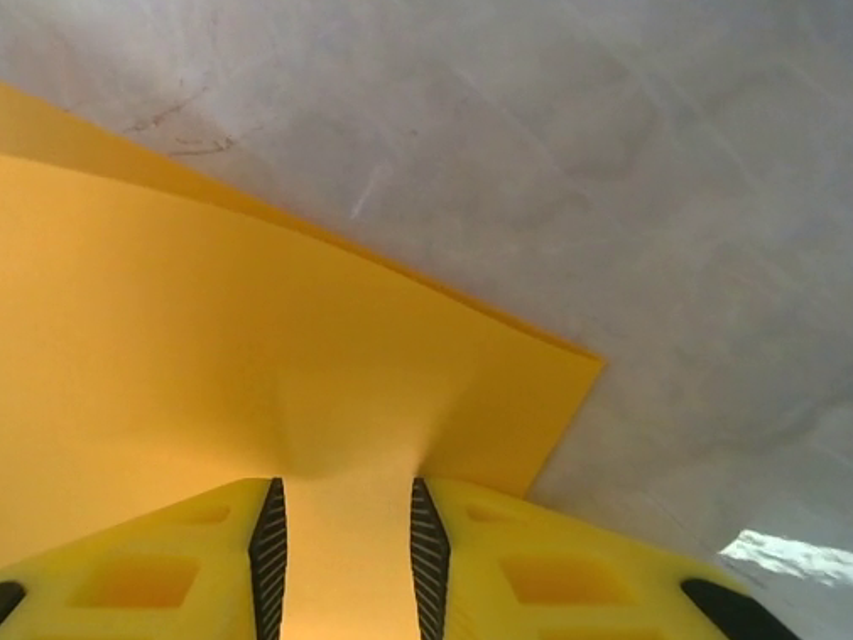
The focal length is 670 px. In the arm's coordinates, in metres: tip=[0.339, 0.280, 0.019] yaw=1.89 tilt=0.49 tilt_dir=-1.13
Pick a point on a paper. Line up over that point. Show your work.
Paper: at (76, 352)
Going straight down, the gripper lands at: (367, 479)
Gap right in the image ≈ -0.053 m
Gap up in the image ≈ 0.008 m
Image right, in the arm's axes = (cos(yaw), sin(yaw)) = (cos(1.89), sin(1.89)) = (-0.314, 0.949)
Image up, in the arm's axes = (-sin(yaw), cos(yaw)) = (-0.949, -0.314)
Move = gap right × image right + gap up × image up = -0.053 × (-0.314, 0.949) + 0.008 × (-0.949, -0.314) = (0.009, -0.053) m
Goal = tip + move = (0.339, 0.280) + (0.009, -0.053) = (0.348, 0.227) m
Distance to move = √(0.009² + (-0.053)²) = 0.054 m
Already lined up (within 0.02 m)? 0.054 ≥ 0.02, so no
